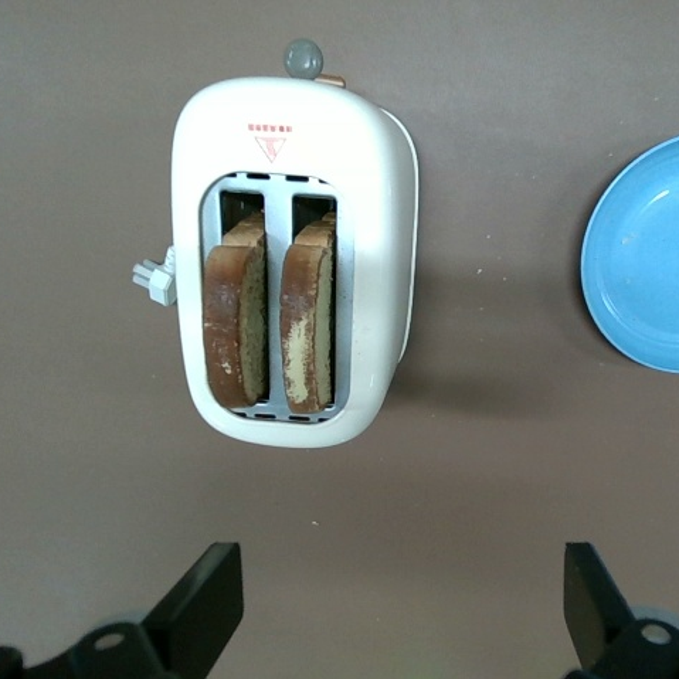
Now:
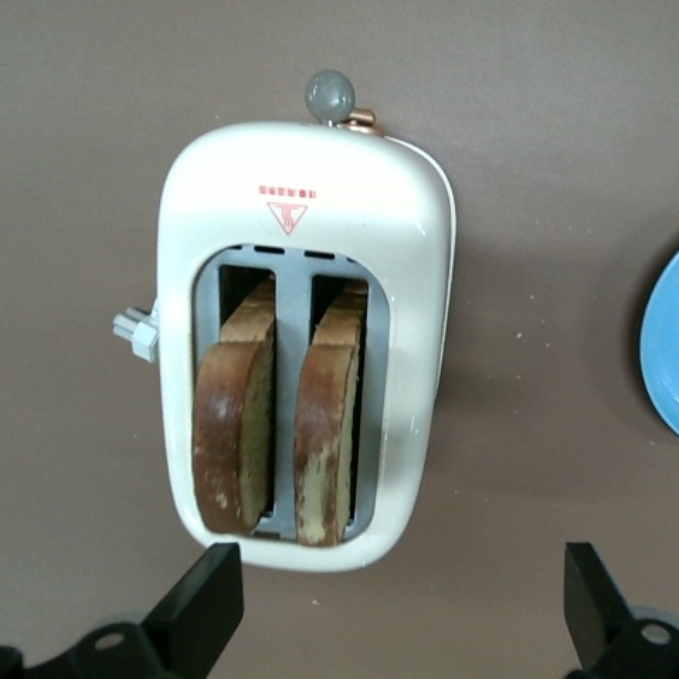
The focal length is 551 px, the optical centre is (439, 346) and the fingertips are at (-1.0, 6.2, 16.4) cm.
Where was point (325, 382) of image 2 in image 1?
[302, 267]
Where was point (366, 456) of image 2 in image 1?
[342, 347]
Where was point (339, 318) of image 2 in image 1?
[315, 230]
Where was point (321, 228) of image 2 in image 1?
[297, 156]
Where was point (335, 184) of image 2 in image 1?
[306, 121]
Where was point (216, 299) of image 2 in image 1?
[218, 219]
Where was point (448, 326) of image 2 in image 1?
[417, 263]
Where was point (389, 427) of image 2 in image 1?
[358, 318]
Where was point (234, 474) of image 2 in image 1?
[235, 344]
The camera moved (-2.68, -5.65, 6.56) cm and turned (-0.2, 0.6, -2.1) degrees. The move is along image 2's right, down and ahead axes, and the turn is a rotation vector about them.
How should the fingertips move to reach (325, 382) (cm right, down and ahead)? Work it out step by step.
Match in image 1: (302, 267)
Lens distortion: small
Without the rotation = (302, 267) rotated by (0.2, -0.6, 2.1) degrees = (299, 260)
Shift in y = 260 - 382 = -122 px
Pixels from centre = 260 - 346 = -86 px
Depth = (focal length * move down - pixels from centre * move ahead) / shift = (551 * (-5.65) - (-86) * 6.56) / (-122) = (-3113.15 - (-564.16)) / (-122) = -2548.99 / (-122) = 20.9 cm
Right of the camera = (x - centre x) * depth / focal length = (325 - 439) * 20.9 / 551 = -4.3 cm
Down from the camera = (y - centre y) * depth / focal length = (382 - 346) * 20.9 / 551 = 1.4 cm
From the fingertips = (right, down, depth) - fingertips = (-4.3, 1.4, 20.9) - (-1.0, 6.2, 16.4) = (-3.3, -4.8, 4.5) cm
Between the fingers? no
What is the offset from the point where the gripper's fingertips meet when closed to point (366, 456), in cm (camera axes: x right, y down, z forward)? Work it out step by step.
Match in image 1: (342, 347)
Lens distortion: small
Without the rotation = (342, 347) rotated by (0.2, -0.6, 2.1) degrees = (336, 341)
Shift in y = 341 - 456 = -115 px
Pixels from centre = 341 - 346 = -5 px
Depth = (focal length * move down - pixels from centre * move ahead) / shift = (551 * (-5.65) - (-5) * 6.56) / (-115) = (-3113.15 - (-32.8)) / (-115) = -3080.35 / (-115) = 26.8 cm
Right of the camera = (x - centre x) * depth / focal length = (366 - 439) * 26.8 / 551 = -3.6 cm
Down from the camera = (y - centre y) * depth / focal length = (456 - 346) * 26.8 / 551 = 5.4 cm
From the fingertips = (right, down, depth) - fingertips = (-3.6, 5.4, 26.8) - (-1.0, 6.2, 16.4) = (-2.6, -0.8, 10.4) cm
Between the fingers? no
